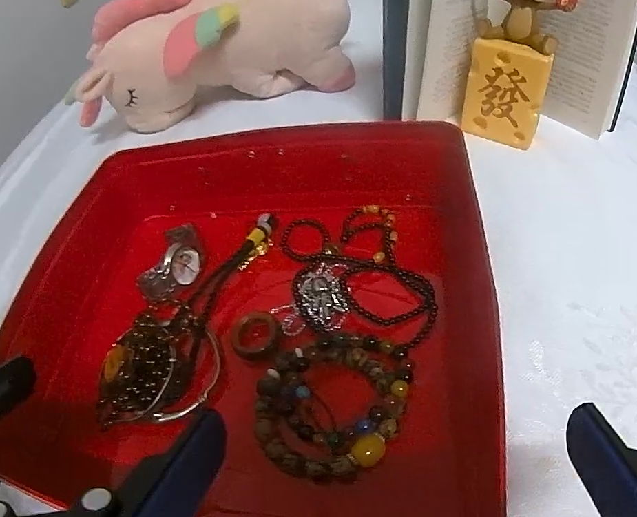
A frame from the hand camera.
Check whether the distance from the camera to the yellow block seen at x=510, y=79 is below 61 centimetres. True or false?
True.
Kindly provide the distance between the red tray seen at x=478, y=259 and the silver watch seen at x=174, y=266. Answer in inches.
7.0 inches.
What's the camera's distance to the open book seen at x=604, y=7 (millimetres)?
244 millimetres.
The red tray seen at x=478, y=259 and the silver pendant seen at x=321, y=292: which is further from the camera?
The silver pendant.
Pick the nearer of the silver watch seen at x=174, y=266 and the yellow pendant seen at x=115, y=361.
The yellow pendant.
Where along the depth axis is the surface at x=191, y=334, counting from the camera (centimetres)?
24.0 centimetres.
